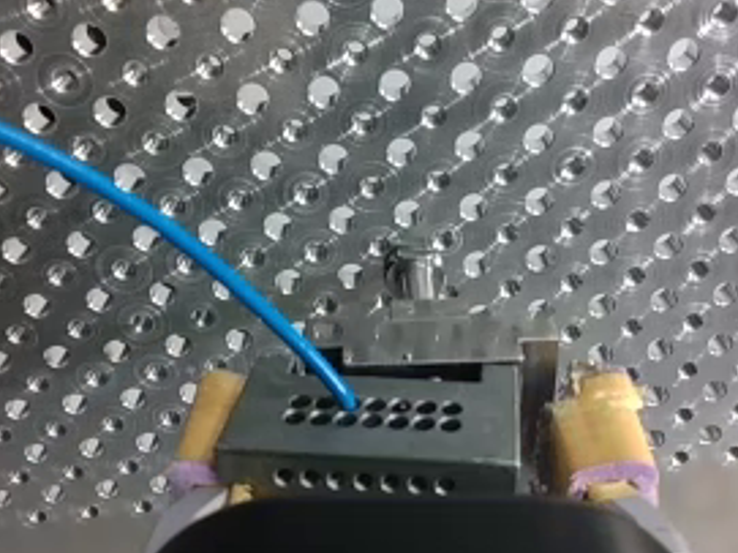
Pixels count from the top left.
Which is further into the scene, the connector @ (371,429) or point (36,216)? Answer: Point (36,216)
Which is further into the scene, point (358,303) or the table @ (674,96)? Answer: Point (358,303)
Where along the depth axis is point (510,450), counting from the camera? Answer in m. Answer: 0.106 m
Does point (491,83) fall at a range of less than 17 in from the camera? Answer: Yes
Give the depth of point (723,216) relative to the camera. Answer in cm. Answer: 24.8 cm
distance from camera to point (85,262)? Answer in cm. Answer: 25.9 cm
